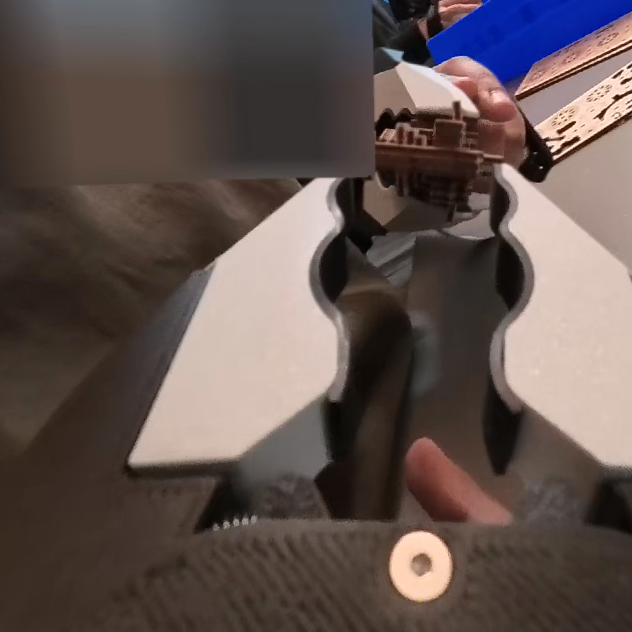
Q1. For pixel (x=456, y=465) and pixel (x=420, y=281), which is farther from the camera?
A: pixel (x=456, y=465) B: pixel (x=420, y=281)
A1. B

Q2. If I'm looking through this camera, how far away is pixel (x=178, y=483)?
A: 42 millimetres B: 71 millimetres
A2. B

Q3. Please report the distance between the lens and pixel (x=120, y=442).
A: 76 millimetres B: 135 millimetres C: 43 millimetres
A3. A

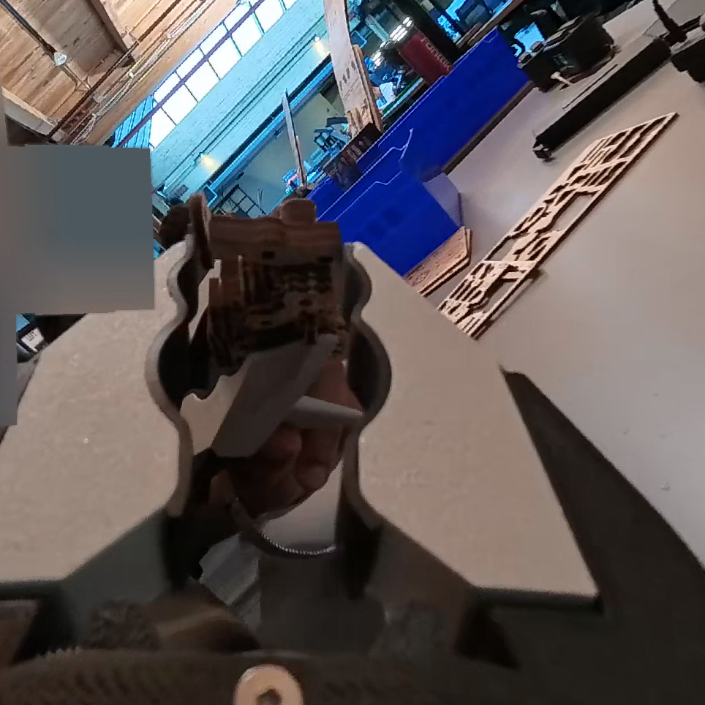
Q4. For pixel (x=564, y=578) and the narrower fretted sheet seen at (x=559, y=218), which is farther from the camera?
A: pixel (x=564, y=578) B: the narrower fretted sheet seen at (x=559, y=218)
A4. B

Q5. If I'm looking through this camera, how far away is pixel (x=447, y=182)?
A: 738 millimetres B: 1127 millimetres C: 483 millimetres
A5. A

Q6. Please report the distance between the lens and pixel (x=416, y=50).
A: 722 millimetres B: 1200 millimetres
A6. B

